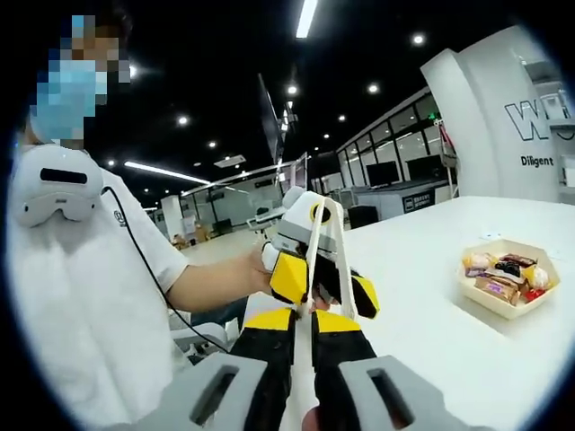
please estimate depth for point 427,191
(Unit: cm) Answer: Its depth is about 192 cm.
please estimate depth for point 340,146
(Unit: cm) Answer: Its depth is about 533 cm.
please estimate depth for point 170,224
(Unit: cm) Answer: Its depth is about 466 cm.
please estimate depth for point 249,208
(Unit: cm) Answer: Its depth is about 492 cm.
